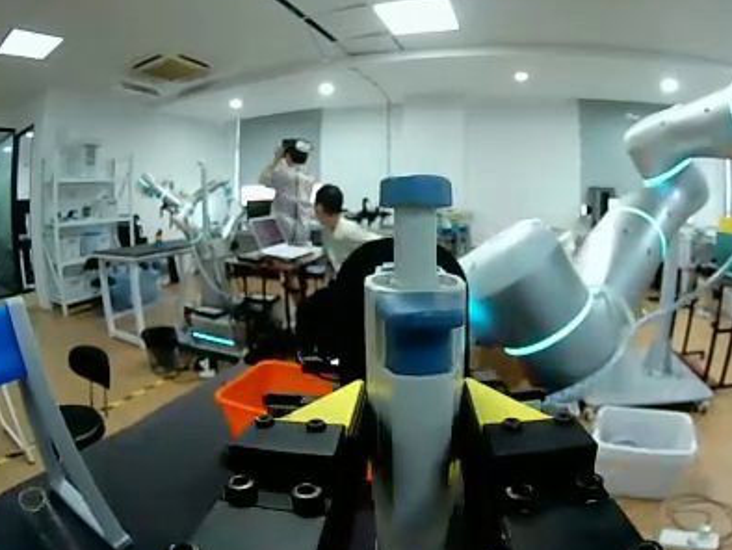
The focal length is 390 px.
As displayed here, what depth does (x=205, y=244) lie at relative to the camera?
282.9cm

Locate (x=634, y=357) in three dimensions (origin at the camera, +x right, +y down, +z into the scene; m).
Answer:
(1.756, 0.603, 2.150)

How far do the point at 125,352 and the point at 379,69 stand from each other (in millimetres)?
3648

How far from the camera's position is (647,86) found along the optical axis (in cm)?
338.0

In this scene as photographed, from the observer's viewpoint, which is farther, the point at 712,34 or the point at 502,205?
the point at 502,205

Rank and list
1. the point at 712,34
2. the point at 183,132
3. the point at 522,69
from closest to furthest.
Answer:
1. the point at 712,34
2. the point at 522,69
3. the point at 183,132

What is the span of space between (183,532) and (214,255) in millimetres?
2743

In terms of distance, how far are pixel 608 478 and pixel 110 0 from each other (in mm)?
3900

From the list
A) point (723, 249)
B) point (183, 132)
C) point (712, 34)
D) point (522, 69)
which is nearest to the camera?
point (723, 249)

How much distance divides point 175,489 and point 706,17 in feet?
12.592

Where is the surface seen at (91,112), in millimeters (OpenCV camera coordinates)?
(-3471, -1858, 3706)

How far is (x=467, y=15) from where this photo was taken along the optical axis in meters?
2.605

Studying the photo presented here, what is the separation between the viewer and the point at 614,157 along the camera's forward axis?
4357 millimetres

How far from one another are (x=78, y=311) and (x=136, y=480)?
4.239 metres

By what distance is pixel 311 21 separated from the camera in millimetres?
2741

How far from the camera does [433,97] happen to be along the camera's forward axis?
15.977 feet

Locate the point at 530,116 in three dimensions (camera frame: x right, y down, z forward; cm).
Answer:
(217.4, -210.6, 462.7)

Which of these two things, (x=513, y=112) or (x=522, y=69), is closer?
(x=522, y=69)

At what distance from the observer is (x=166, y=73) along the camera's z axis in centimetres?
357.8

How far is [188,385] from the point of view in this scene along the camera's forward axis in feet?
7.485

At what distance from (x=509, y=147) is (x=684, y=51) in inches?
106.21

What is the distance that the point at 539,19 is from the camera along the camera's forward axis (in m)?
2.504

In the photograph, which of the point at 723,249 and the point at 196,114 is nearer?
the point at 723,249
